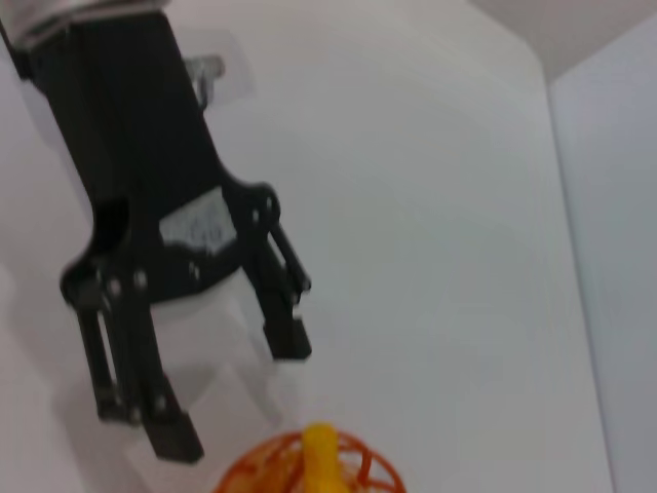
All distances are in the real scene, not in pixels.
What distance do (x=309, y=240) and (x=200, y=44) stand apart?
130 mm

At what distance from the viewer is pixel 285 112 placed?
379 millimetres

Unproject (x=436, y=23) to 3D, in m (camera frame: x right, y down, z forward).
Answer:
(0.084, -0.187, 0.520)

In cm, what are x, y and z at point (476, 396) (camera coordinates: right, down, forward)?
(8.6, 9.0, 37.7)

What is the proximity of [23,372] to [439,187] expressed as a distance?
28.9 cm

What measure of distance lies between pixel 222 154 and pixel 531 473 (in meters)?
0.26

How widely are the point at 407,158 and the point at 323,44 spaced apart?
0.10 metres

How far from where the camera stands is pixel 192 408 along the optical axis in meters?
0.28

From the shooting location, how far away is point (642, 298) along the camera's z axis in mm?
457

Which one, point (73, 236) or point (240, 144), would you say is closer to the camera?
point (73, 236)

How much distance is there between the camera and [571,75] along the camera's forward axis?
587mm

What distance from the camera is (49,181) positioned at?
0.916ft

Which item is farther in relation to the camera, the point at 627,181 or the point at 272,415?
the point at 627,181

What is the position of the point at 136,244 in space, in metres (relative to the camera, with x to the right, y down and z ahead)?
(-0.057, -0.001, 0.179)

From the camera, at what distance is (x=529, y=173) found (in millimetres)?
512

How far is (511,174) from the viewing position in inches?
19.58

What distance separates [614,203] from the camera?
1.641ft

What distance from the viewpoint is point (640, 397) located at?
0.44 meters

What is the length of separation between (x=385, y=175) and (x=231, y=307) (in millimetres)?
154

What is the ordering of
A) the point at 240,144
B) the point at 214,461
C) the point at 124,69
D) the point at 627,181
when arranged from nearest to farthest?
the point at 124,69 < the point at 214,461 < the point at 240,144 < the point at 627,181

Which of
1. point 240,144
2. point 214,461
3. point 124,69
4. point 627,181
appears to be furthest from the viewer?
point 627,181

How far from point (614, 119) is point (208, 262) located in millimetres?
443

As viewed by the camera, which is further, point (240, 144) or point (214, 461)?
point (240, 144)
